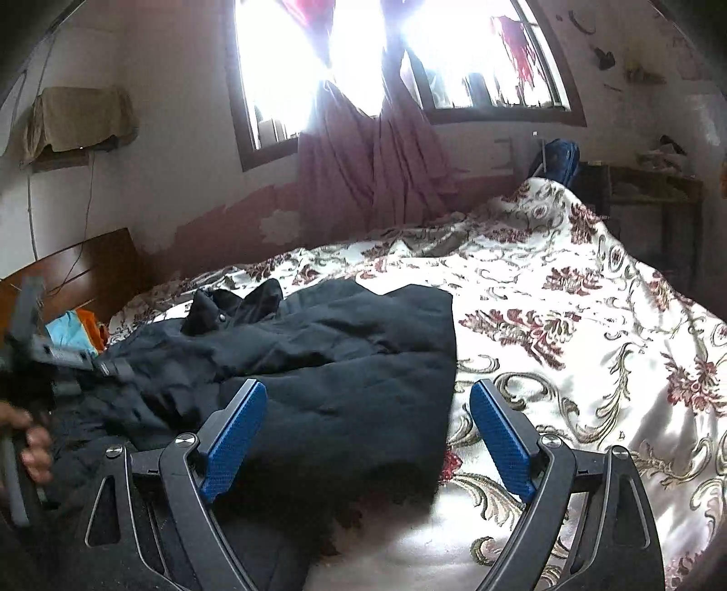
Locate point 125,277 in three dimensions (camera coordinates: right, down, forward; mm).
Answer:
(-1362, -181, 1164)

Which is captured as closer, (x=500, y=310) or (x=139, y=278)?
(x=500, y=310)

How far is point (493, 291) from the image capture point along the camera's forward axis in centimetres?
47.4

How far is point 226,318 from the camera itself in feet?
1.674

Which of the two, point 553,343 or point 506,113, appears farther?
point 506,113

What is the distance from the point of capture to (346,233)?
3.990ft

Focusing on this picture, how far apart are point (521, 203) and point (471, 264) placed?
0.497m

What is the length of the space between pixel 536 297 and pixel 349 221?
900 mm

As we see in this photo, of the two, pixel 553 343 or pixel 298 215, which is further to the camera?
pixel 298 215

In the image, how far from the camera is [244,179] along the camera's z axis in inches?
47.80

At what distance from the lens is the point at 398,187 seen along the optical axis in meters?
1.097

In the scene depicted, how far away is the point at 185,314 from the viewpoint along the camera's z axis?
611 mm

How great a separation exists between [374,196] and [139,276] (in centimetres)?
142.5

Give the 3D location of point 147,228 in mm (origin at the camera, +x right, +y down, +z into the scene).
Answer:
(-1368, -503, 1328)

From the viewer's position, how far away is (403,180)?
1.083 m

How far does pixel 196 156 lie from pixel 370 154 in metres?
0.954

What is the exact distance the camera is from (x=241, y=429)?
0.094 meters
